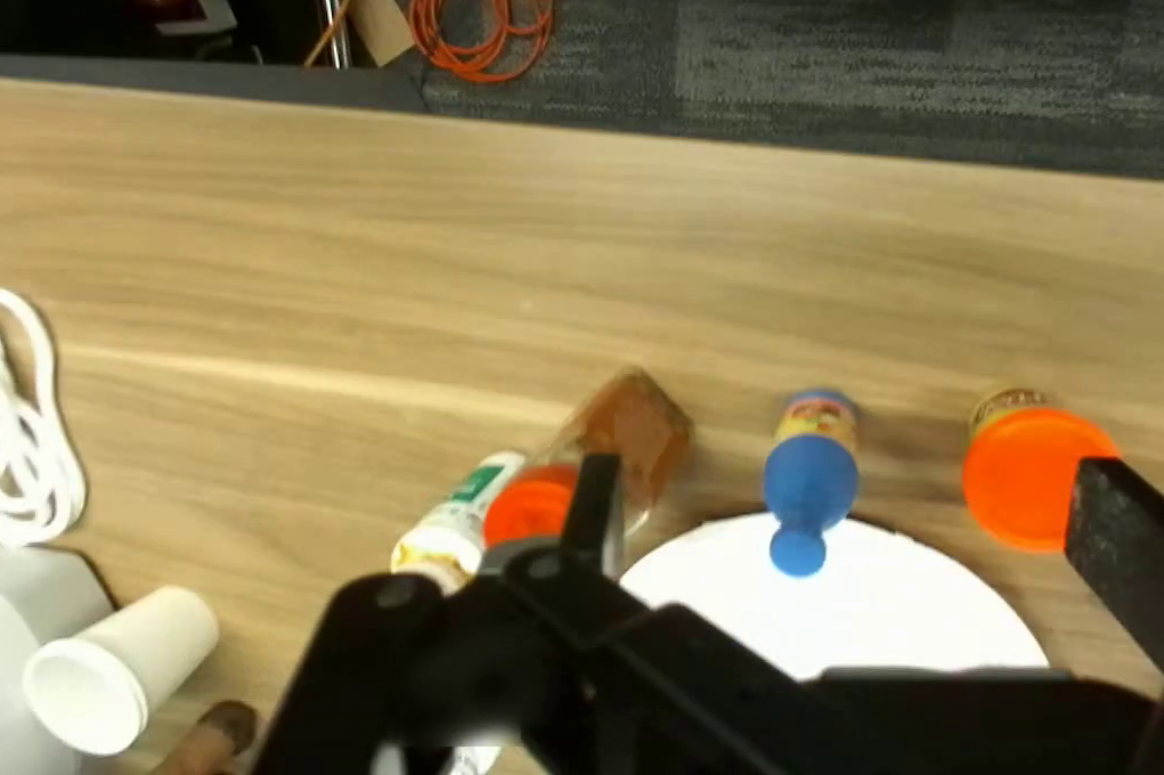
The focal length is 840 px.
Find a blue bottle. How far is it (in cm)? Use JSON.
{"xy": [811, 474], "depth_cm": 27.6}
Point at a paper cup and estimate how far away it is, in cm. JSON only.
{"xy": [107, 674], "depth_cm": 41.1}
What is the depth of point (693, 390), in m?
0.357
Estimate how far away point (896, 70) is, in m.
1.272
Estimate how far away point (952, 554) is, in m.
0.357
